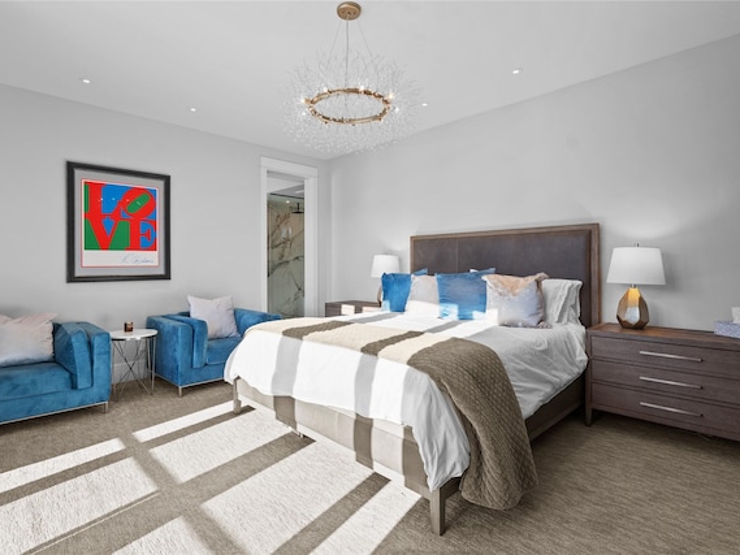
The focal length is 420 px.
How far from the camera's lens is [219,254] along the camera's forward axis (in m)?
4.71

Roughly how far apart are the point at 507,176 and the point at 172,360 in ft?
11.7

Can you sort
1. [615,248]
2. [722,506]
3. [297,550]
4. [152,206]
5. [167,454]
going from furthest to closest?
[152,206] > [615,248] > [167,454] > [722,506] > [297,550]

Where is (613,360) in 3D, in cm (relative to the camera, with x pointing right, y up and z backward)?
(170, -58, -298)

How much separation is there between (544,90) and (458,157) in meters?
0.99

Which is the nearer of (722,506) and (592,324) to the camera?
(722,506)

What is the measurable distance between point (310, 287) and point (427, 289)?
2267 mm

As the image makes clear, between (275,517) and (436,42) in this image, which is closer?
(275,517)

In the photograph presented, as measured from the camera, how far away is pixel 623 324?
10.4 feet

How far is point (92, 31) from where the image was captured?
2.65 metres

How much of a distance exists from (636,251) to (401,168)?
2.68 metres

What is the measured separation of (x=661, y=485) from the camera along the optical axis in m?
2.28

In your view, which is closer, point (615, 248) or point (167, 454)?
point (167, 454)

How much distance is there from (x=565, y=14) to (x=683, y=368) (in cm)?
234

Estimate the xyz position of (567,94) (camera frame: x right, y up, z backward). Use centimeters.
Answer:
(170, 158, -366)

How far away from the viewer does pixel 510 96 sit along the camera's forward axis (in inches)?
150

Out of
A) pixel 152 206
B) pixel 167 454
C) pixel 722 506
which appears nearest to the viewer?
pixel 722 506

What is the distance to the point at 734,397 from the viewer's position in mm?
2549

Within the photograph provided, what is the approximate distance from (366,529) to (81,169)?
12.6 feet

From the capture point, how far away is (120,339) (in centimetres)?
351

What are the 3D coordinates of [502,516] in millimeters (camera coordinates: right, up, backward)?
(618, -1119, -1970)

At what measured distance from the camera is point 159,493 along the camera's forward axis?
6.93 feet

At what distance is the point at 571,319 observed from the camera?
3.41 m
